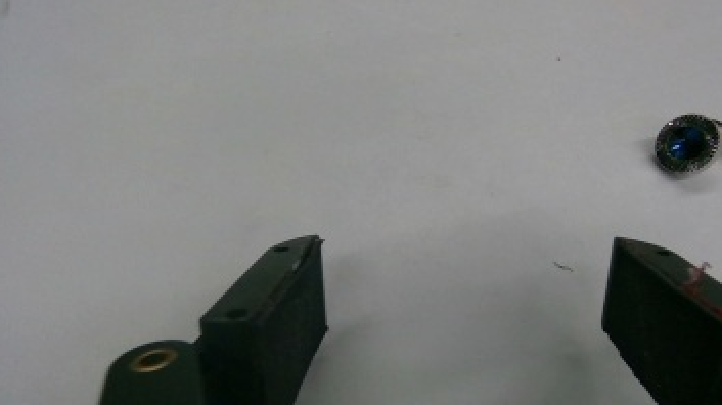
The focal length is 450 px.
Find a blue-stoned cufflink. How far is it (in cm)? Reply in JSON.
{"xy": [692, 138], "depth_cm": 13.9}
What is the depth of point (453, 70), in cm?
16.9
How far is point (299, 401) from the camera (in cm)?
10.2
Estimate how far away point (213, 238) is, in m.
0.125
